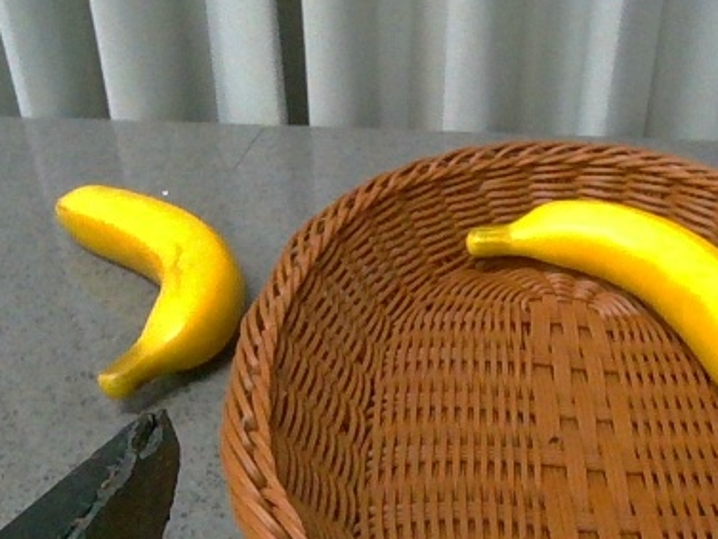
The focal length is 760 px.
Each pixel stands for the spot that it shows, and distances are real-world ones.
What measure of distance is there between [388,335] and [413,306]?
0.092 ft

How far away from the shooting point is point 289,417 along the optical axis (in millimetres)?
265

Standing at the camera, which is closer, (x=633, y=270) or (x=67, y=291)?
(x=633, y=270)

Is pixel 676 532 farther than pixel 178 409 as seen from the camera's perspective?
No

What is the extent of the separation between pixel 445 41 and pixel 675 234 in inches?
12.49

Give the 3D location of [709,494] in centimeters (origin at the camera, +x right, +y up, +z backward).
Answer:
(13.0, -8.3, -27.5)

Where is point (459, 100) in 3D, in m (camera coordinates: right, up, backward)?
(0.083, 0.140, -0.624)

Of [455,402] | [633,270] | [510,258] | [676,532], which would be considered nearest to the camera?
[676,532]

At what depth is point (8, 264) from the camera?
0.447 meters

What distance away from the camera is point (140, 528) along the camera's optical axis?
0.297 feet

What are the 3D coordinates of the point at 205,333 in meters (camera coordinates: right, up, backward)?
(-0.069, -0.029, -0.350)

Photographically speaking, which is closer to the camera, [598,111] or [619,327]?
[619,327]

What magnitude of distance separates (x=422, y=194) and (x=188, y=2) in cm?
35.6

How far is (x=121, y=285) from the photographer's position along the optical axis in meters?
0.424

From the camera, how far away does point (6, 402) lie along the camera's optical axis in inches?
13.59

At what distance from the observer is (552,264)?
0.393 meters

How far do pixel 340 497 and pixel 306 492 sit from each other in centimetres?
2.4

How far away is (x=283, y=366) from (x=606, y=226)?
187 millimetres

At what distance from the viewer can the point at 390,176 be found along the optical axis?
387 mm

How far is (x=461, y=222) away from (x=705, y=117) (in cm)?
33.5

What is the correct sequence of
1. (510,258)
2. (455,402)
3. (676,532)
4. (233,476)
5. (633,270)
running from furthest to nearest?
(510,258) → (633,270) → (455,402) → (676,532) → (233,476)

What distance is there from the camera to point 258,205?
1.668 feet

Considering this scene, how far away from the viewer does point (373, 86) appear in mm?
644
